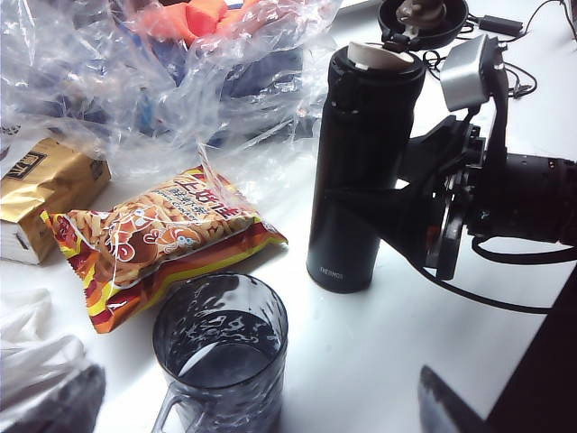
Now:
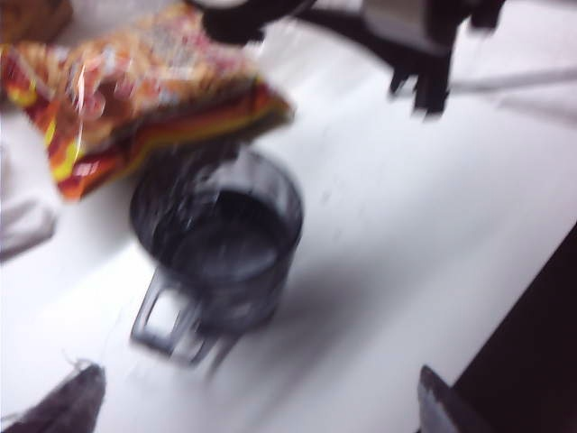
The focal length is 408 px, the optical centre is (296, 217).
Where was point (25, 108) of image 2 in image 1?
[70, 260]
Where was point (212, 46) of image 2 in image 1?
[219, 198]
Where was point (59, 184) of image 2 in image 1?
[93, 319]
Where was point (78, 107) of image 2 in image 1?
[114, 255]
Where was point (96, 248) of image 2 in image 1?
[121, 373]
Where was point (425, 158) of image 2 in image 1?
[405, 272]
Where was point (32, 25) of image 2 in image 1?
[77, 193]
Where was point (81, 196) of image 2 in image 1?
[111, 327]
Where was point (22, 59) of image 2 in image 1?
[72, 221]
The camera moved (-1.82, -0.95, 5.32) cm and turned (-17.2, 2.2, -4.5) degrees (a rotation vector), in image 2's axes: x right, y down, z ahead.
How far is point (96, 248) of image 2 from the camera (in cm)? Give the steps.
In image 1: (121, 373)
Lens distortion: small
With the camera's turn undone = (121, 373) rotated by (17.2, -2.2, 4.5) degrees = (107, 231)
Shift in y = 231 − 248 = -17 px
Pixels from centre = 231 − 217 = 14 px
Depth = (focal length × move down − pixels from centre × move ahead) / shift = (408 × (-0.95) − 14 × 5.32) / (-17) = (-387.6 − 74.48) / (-17) = -462.08 / (-17) = 27.2 cm
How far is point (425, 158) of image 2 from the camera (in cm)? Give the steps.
In image 1: (405, 272)
Lens distortion: small
With the camera's turn undone = (405, 272) rotated by (17.2, -2.2, 4.5) degrees = (389, 157)
Shift in x = 389 − 425 = -36 px
Pixels from centre = 389 − 296 = 93 px
Depth = (focal length × move right − pixels from centre × move ahead) / shift = (408 × (-1.82) − 93 × 5.32) / (-36) = (-742.56 − 494.76) / (-36) = -1237.32 / (-36) = 34.4 cm
